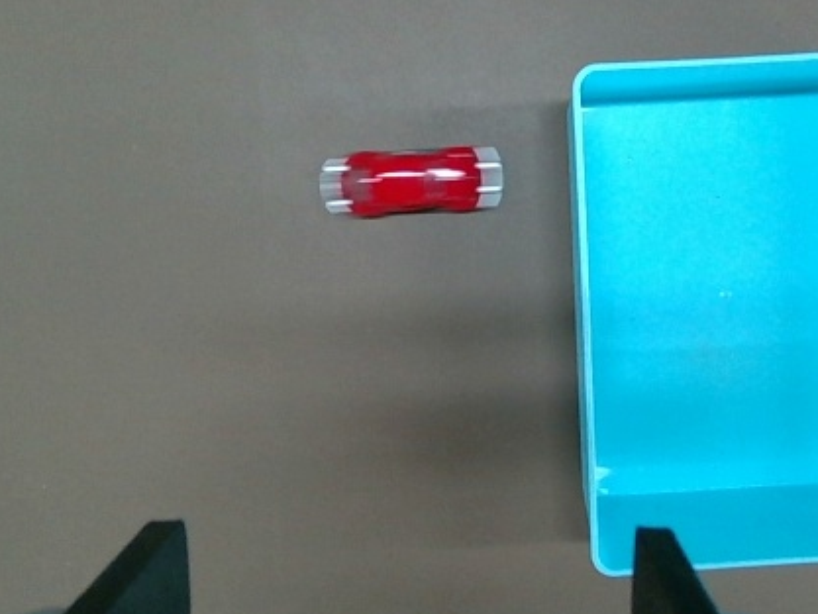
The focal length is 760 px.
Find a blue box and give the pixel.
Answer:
(728,307)
